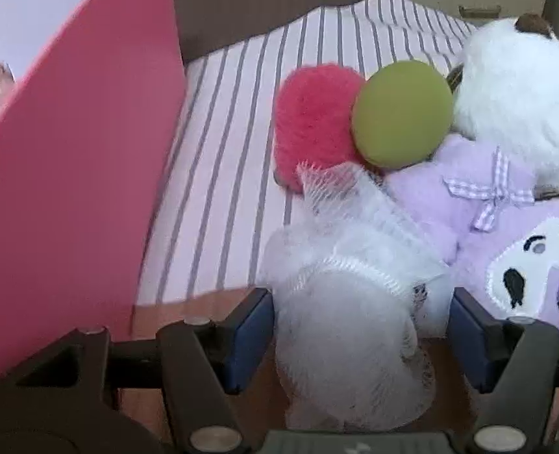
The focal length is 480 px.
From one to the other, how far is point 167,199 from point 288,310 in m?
0.12

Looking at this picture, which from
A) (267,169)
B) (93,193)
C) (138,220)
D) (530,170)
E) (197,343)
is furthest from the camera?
(267,169)

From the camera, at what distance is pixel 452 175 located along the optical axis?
16.6 centimetres

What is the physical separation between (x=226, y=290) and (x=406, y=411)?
3.61 inches

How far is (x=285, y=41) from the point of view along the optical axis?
309mm

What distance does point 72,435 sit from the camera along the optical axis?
0.206 feet

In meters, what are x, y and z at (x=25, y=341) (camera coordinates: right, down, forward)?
(-0.063, 0.029, 0.105)

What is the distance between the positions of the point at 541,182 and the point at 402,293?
99 millimetres

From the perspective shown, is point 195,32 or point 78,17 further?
point 195,32

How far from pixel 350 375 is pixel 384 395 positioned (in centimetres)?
1.1

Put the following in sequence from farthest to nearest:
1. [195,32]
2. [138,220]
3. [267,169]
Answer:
1. [195,32]
2. [267,169]
3. [138,220]

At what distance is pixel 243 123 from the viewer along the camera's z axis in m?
0.26

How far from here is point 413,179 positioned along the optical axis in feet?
0.56

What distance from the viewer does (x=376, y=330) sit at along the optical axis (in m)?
0.12

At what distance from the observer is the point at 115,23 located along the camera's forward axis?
160mm

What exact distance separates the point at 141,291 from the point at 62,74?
0.10 meters

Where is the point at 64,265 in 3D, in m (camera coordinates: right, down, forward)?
(-0.062, 0.012, 0.129)

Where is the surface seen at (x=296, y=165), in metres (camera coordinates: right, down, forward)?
(0.007, -0.026, 0.205)

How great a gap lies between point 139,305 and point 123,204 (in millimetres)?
42

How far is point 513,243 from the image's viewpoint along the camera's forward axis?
0.499 ft

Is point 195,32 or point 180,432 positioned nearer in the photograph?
point 180,432

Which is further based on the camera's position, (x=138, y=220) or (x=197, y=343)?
(x=138, y=220)

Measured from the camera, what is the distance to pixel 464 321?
0.12 m
